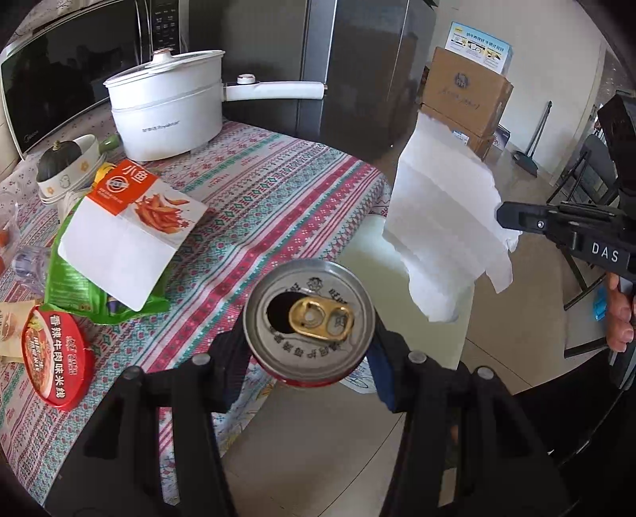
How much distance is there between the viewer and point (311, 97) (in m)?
0.429

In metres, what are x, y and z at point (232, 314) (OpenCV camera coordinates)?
(-0.069, 0.059, 0.211)

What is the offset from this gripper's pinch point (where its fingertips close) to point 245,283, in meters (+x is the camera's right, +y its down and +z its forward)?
(-0.061, -0.002, 0.103)

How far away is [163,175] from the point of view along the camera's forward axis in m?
0.342

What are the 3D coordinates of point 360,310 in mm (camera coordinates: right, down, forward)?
(20, 23, 88)

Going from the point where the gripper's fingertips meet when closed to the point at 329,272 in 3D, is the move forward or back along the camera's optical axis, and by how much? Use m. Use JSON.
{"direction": "back", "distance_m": 0.035}

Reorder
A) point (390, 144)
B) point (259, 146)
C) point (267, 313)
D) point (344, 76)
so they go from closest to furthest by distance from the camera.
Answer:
point (267, 313), point (259, 146), point (344, 76), point (390, 144)

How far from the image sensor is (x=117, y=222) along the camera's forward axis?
6.91 inches

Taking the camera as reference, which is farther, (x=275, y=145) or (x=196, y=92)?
(x=275, y=145)

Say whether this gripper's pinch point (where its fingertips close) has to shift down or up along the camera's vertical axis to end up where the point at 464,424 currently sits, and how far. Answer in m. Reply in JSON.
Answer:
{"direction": "down", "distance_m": 0.023}

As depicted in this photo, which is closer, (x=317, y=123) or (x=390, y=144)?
(x=317, y=123)

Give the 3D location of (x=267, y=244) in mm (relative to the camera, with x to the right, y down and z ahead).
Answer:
(-45, -6, 268)

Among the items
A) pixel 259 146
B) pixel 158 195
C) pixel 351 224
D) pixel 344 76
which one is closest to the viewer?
pixel 158 195

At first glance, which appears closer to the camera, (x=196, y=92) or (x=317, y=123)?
(x=196, y=92)

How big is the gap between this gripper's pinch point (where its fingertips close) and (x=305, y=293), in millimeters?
43

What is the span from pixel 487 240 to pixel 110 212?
0.331 metres

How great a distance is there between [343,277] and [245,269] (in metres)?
0.170

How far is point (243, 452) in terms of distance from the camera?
34.0 centimetres

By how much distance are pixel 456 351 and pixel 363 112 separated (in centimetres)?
67.6

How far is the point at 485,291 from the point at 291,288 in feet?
2.662

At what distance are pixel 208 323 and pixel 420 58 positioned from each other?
121.9 cm

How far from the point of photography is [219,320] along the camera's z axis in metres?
0.207

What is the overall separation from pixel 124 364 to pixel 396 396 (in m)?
0.233

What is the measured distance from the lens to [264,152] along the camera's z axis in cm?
39.6

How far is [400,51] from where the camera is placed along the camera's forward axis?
1.916ft

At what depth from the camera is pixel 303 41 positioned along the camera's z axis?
39.2cm

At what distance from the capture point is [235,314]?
21.1 centimetres
